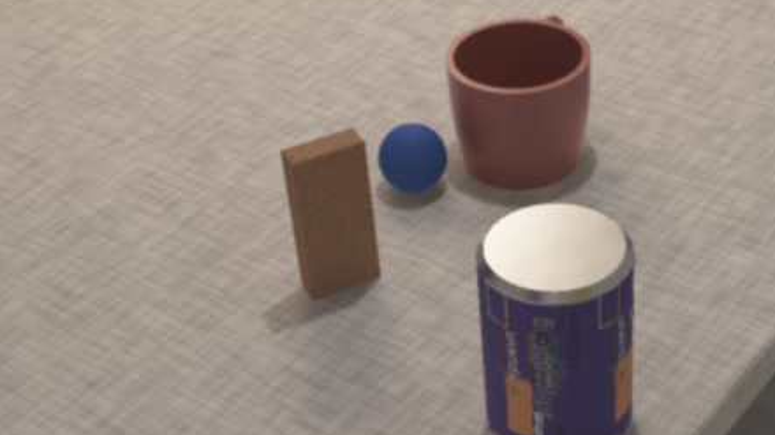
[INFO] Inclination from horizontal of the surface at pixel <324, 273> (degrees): 90
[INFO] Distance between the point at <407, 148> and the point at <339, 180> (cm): 10
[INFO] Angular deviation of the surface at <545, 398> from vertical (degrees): 0
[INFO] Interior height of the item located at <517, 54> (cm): 7
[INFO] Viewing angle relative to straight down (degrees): 54
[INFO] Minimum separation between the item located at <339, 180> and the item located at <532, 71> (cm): 9
